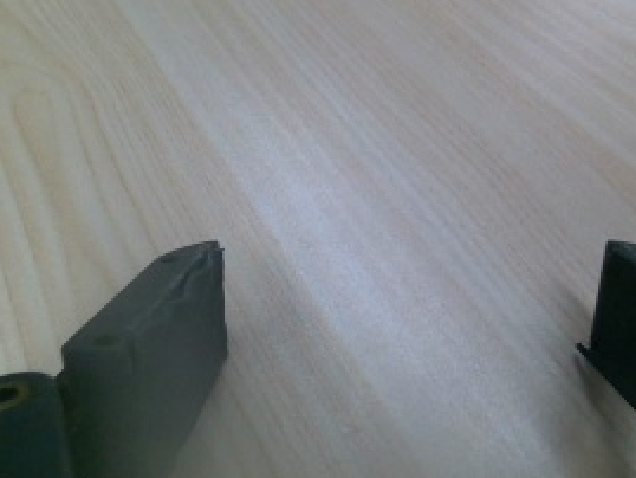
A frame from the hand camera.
Find the distance between pixel [429, 415] and pixel [147, 102]. Give it in mm.
about 108 millimetres
Is the camera more than 300 millimetres away from pixel [365, 173]?
no
Could you estimate how far pixel [147, 102] is from the camera in mm?
about 143 millimetres
Need to know the nearer one: pixel [398, 403] or pixel [81, 162].
pixel [398, 403]
